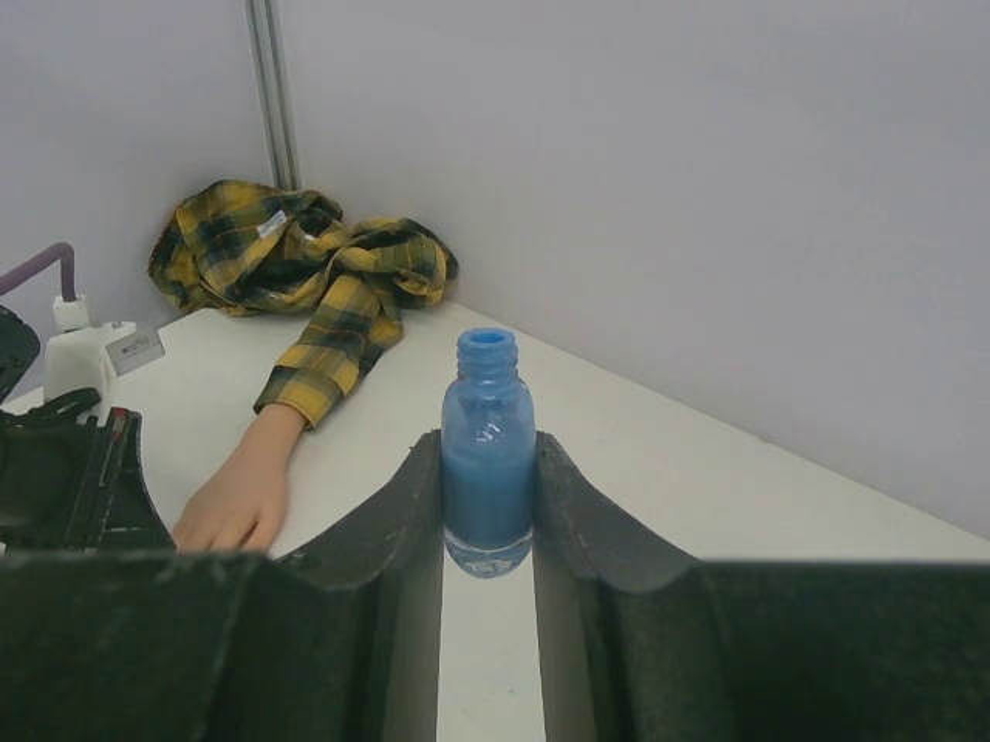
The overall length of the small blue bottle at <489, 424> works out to 5.4 cm.
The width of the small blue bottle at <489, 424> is 1.9 cm.
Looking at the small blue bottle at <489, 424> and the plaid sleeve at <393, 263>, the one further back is the plaid sleeve.
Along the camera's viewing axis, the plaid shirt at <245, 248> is 79.5 cm out.
